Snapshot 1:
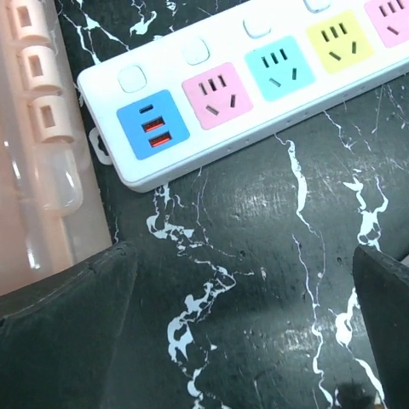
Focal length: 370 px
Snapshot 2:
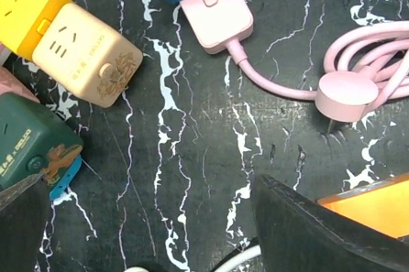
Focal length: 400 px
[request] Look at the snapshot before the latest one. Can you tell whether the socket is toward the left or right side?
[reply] right
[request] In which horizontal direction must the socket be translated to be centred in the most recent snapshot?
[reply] right
